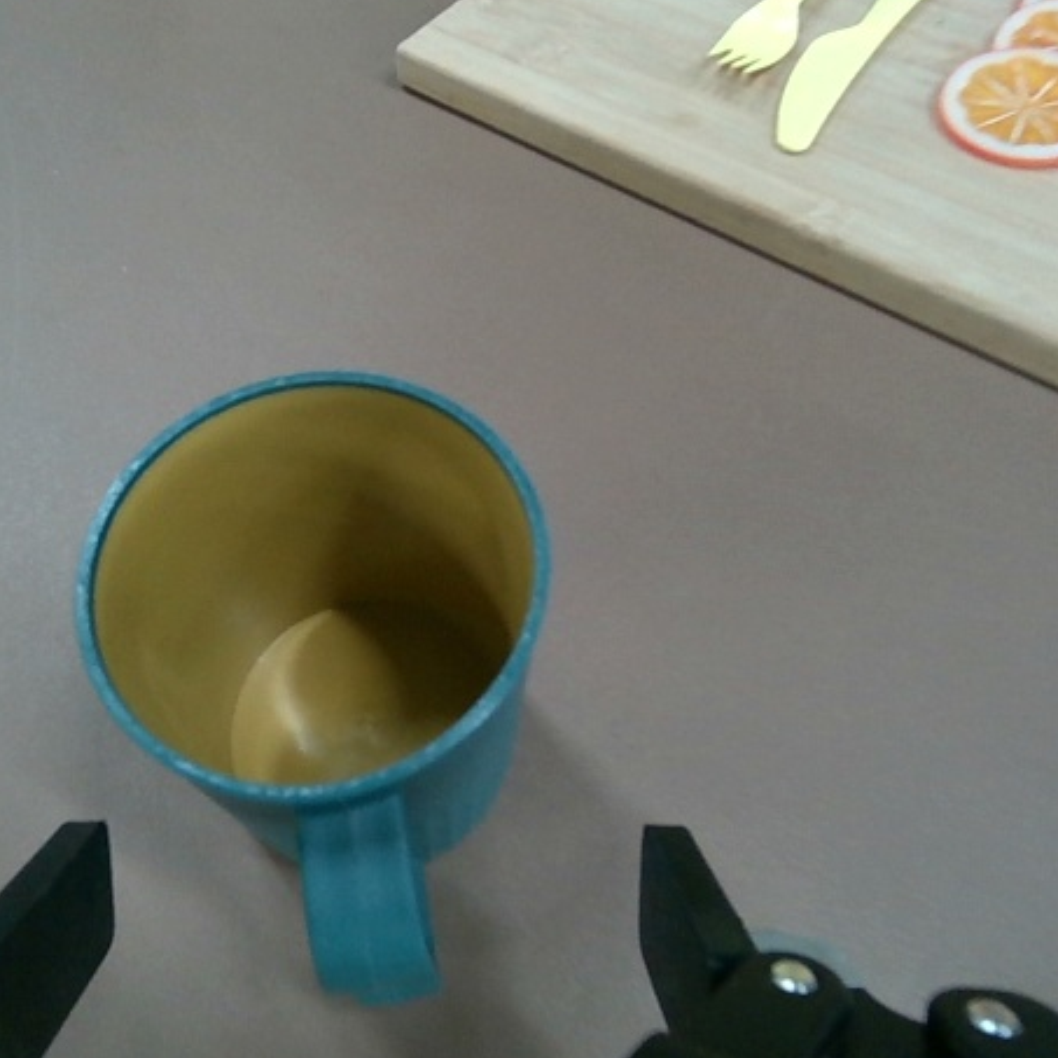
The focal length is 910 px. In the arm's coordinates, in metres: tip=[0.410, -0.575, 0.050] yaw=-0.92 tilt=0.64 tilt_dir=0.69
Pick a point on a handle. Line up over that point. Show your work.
Handle: pixel (360, 865)
Spot straight below the gripper: (375, 877)
Gap right in the image ≈ 0.000 m
Gap up in the image ≈ -0.003 m
Image right, in the arm's axes = (cos(yaw), sin(yaw)) = (cos(-0.92), sin(-0.92)) = (0.606, -0.796)
Image up, in the arm's axes = (-sin(yaw), cos(yaw)) = (0.796, 0.606)
Move = gap right × image right + gap up × image up = 0.000 × (0.606, -0.796) + (-0.003) × (0.796, 0.606) = (-0.002, -0.002) m
Goal = tip + move = (0.410, -0.575) + (-0.002, -0.002) = (0.408, -0.577) m
Length of the move = √((-0.002)² + (-0.002)²) = 0.003 m
Lined up before the move (within 0.02 m)? 0.003 < 0.02, so yes
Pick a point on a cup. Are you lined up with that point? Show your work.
Cup: pixel (314, 582)
Spot straight below the gripper: (375, 877)
Gap right in the image ≈ -0.022 m
Gap up in the image ≈ 0.082 m
Image right, in the arm's axes = (cos(yaw), sin(yaw)) = (cos(-0.92), sin(-0.92)) = (0.606, -0.796)
Image up, in the arm's axes = (-sin(yaw), cos(yaw)) = (0.796, 0.606)
Move = gap right × image right + gap up × image up = -0.022 × (0.606, -0.796) + 0.082 × (0.796, 0.606) = (0.052, 0.067) m
Goal = tip + move = (0.410, -0.575) + (0.052, 0.067) = (0.462, -0.508) m
Length of the move = √(0.052² + 0.067²) = 0.085 m
Lined up (within 0.02 m)? 0.085 ≥ 0.02, so no
